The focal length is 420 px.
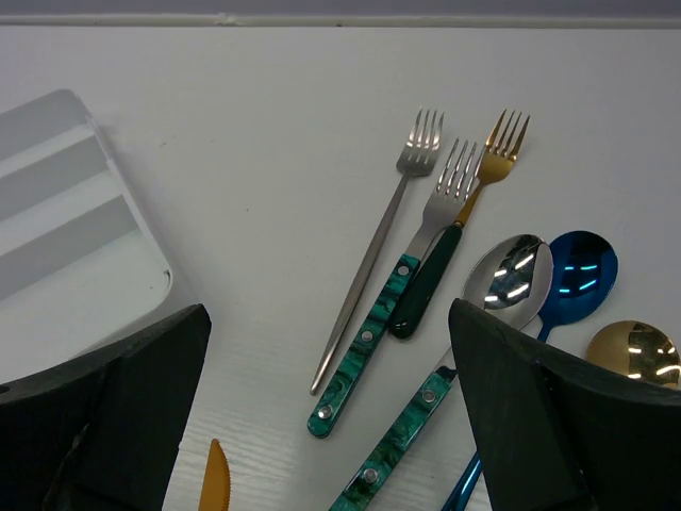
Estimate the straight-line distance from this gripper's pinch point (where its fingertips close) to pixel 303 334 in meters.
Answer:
0.100

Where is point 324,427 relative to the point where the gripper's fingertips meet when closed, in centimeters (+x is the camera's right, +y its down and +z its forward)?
(-0.4, 6.4, 5.9)

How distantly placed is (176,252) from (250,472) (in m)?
0.154

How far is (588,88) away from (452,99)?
0.109 meters

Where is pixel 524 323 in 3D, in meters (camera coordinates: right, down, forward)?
(0.097, 0.035, 0.224)

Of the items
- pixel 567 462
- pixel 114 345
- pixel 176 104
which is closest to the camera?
pixel 567 462

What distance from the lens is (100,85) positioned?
16.67 inches

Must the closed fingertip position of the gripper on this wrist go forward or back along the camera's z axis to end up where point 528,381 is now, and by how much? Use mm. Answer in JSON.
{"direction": "back", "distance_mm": 63}

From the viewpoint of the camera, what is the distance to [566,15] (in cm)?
39.3

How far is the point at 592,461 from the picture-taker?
0.065 m

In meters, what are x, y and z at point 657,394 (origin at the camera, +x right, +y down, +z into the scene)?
(0.051, 0.022, 0.067)

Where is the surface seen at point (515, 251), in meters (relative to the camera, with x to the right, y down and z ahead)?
(0.096, -0.004, 0.232)

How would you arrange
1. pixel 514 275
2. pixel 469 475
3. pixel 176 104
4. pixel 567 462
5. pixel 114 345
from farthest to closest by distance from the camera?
pixel 176 104 → pixel 514 275 → pixel 469 475 → pixel 114 345 → pixel 567 462

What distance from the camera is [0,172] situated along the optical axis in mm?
354

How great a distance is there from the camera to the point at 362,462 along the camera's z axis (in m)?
0.202

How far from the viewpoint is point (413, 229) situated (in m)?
0.278

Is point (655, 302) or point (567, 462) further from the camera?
point (655, 302)

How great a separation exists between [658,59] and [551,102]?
0.108 meters

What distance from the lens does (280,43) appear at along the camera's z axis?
0.430 meters

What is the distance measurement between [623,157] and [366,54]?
0.239 m

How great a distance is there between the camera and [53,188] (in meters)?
0.329

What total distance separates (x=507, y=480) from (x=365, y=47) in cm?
40.2

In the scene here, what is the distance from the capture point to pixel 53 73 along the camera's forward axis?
1.468 feet

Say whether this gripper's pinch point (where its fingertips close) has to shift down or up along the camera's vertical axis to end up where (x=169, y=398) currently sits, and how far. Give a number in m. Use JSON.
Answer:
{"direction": "down", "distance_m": 0.020}

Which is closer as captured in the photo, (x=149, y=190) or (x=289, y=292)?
(x=289, y=292)

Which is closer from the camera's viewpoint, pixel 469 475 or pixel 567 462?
pixel 567 462

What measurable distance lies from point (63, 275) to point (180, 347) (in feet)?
0.703
